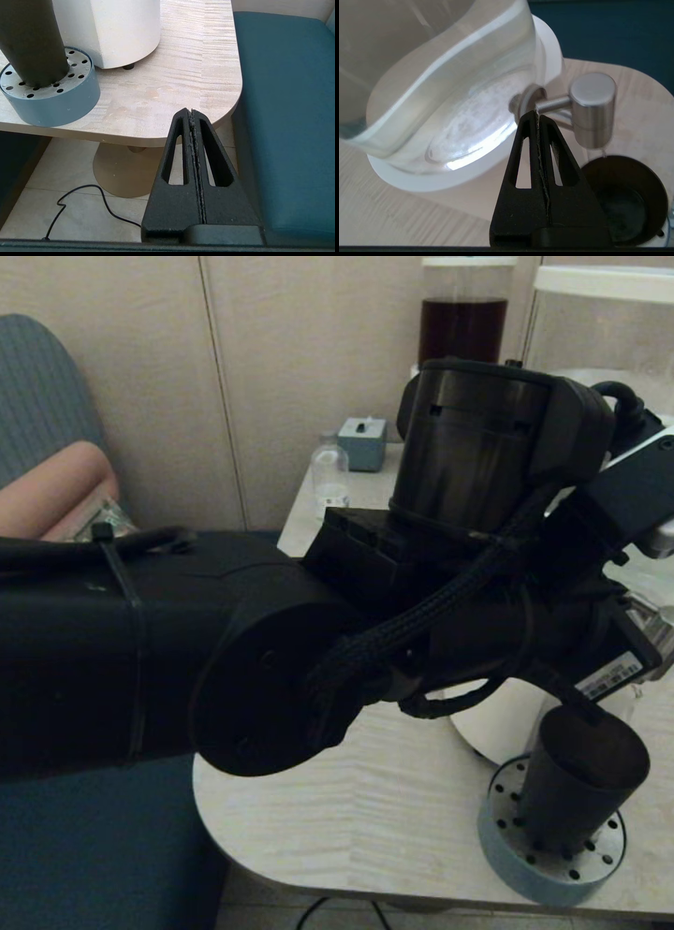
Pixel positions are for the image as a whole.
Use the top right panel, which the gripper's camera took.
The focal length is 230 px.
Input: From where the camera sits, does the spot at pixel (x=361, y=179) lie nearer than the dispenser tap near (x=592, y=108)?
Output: No
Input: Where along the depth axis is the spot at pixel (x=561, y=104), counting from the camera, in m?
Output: Approx. 0.129m
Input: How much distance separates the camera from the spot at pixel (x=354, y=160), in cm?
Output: Approx. 61.3cm
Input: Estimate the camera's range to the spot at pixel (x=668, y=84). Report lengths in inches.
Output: Approx. 27.8in
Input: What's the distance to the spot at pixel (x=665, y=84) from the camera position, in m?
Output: Approx. 0.709m
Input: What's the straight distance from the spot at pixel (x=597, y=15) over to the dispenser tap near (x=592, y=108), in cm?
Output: Approx. 104.1cm
